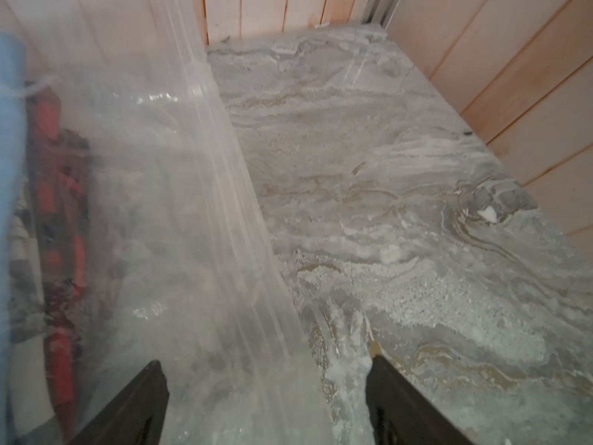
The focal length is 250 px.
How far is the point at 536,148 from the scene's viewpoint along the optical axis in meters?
0.32

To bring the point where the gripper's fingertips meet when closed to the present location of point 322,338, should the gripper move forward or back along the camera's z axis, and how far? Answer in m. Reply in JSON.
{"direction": "forward", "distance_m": 0.104}

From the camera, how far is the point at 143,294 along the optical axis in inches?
7.00

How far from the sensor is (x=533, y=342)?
0.24 meters

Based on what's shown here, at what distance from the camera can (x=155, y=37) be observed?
285 mm

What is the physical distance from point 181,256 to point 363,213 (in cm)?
17.4

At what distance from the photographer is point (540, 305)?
25.3 centimetres

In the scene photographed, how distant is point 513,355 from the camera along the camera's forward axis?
0.743ft

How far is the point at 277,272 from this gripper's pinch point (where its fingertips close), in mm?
118

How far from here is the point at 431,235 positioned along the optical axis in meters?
0.26

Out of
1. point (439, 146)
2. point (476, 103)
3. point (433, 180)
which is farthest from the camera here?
point (476, 103)

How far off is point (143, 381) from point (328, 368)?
14.7 centimetres

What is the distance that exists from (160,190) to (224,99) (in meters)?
0.13

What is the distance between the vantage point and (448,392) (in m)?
0.20

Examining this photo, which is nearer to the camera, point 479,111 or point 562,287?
point 562,287

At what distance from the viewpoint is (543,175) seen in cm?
31.7

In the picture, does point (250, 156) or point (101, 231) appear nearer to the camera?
point (101, 231)

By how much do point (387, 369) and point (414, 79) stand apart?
15.64 inches

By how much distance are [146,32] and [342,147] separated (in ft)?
0.86

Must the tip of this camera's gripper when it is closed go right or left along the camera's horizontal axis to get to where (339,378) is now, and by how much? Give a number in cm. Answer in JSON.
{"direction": "right", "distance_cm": 4.2}

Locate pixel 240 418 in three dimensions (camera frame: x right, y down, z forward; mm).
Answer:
(-39, 125, 165)

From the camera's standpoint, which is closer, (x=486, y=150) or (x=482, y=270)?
(x=482, y=270)

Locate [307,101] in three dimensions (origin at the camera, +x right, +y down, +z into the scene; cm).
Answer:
(1.1, -13.8, 30.9)

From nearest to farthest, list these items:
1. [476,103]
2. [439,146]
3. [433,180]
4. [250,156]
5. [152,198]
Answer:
[152,198] → [250,156] → [433,180] → [439,146] → [476,103]

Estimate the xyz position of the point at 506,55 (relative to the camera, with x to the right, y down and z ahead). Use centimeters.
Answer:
(23.6, -17.8, 31.6)

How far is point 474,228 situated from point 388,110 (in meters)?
0.16

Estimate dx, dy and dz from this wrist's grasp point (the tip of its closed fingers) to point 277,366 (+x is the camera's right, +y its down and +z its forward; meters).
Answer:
(-0.004, 0.049, 0.089)
